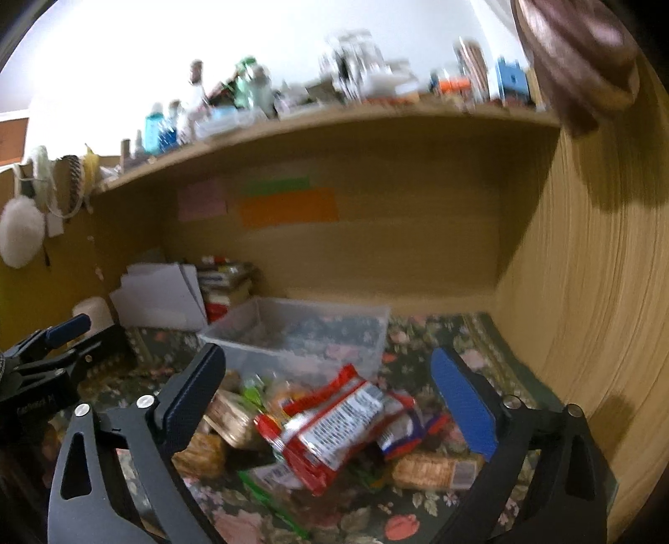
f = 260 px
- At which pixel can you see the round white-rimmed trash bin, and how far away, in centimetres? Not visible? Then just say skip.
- skip
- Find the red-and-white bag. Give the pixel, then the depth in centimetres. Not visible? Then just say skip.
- <330, 423>, 18.1 cm
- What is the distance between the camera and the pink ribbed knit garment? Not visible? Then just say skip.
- skip
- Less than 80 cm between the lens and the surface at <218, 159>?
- yes
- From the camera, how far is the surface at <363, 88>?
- 23.0 cm
